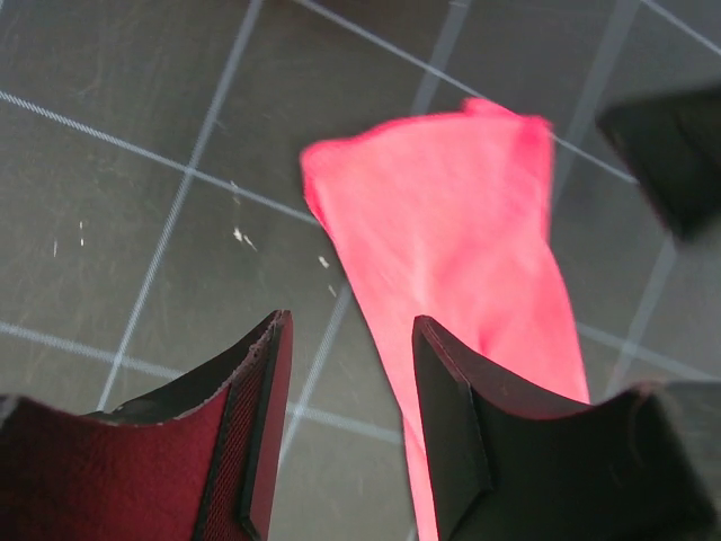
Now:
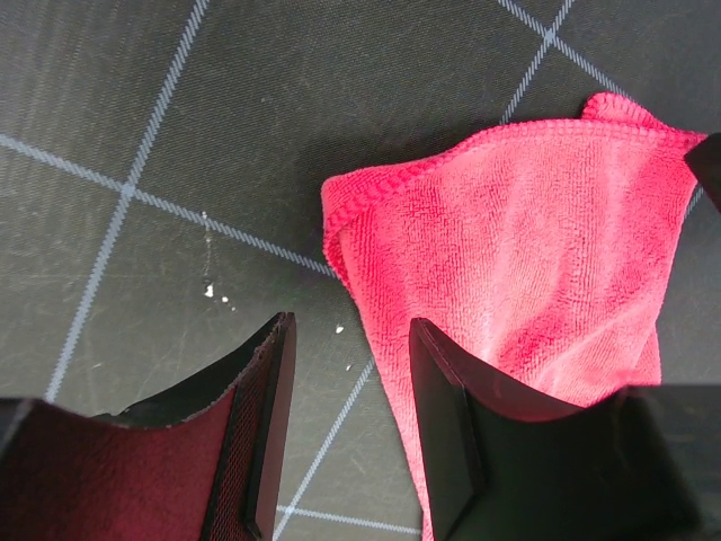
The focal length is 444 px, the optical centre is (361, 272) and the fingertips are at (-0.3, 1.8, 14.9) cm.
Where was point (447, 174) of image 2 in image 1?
[379, 150]
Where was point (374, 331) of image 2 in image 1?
[349, 267]
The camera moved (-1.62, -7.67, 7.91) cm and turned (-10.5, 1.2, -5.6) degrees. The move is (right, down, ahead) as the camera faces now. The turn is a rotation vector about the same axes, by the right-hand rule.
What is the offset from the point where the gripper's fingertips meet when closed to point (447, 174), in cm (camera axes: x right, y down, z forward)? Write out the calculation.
Match in image 1: (379, 150)
Lens distortion: small
Without the rotation = (379, 150) rotated by (10.5, -1.2, 5.6) degrees = (387, 59)
Disparity in y = 59 - 174 = -115 px
Pixels from centre = 59 - 272 = -213 px
Depth = (focal length × move down - pixels from centre × move ahead) / disparity = (444 × (-7.67) - (-213) × 7.91) / (-115) = (-3405.48 - (-1684.83)) / (-115) = -1720.65 / (-115) = 15.0 cm
Right of the camera = (x - centre x) × depth / focal length = (447 - 361) × 15.0 / 444 = 2.9 cm
Down from the camera = (y - centre y) × depth / focal length = (174 - 272) × 15.0 / 444 = -3.3 cm
From the fingertips = (right, down, depth) - fingertips = (2.9, -3.3, 15.0) - (-0.3, 1.8, 14.9) = (3.2, -5.1, 0.1) cm
Between the fingers? no
